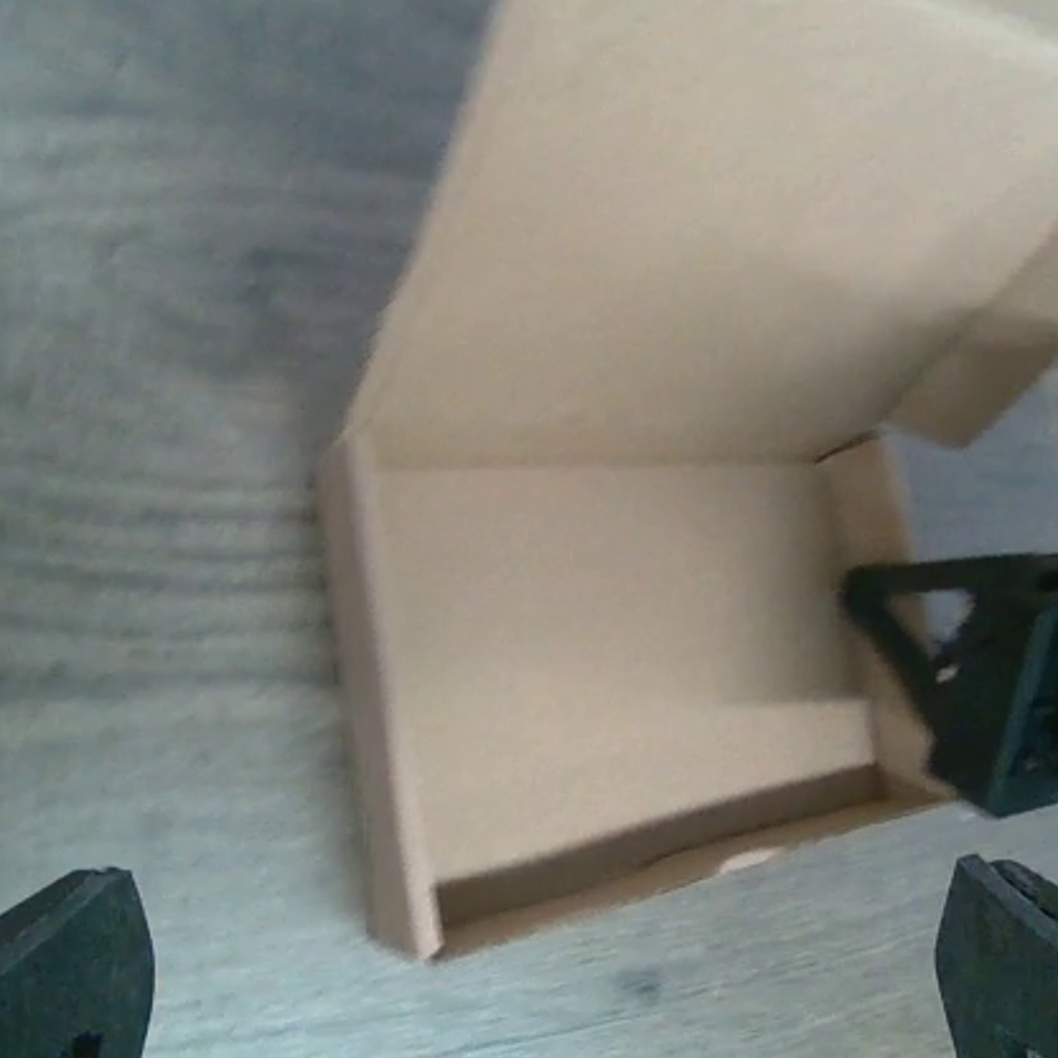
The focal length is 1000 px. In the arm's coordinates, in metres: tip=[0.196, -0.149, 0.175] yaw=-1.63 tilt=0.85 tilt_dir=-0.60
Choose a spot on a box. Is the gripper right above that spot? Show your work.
Box: at (779, 197)
Spot straight below the gripper: (188, 867)
Error right in the image ≈ 0.101 m
Error up in the image ≈ 0.153 m
Image right, in the arm's axes = (cos(yaw), sin(yaw)) = (cos(-1.63), sin(-1.63)) = (-0.059, -0.998)
Image up, in the arm's axes = (-sin(yaw), cos(yaw)) = (0.998, -0.059)
Move = error right × image right + error up × image up = 0.101 × (-0.059, -0.998) + 0.153 × (0.998, -0.059) = (0.147, -0.110) m
New position = tip + move = (0.196, -0.149) + (0.147, -0.110) = (0.343, -0.259) m
Length of the move = √(0.147² + (-0.110)²) = 0.184 m
Lined up (within 0.02 m)? 0.184 ≥ 0.02, so no
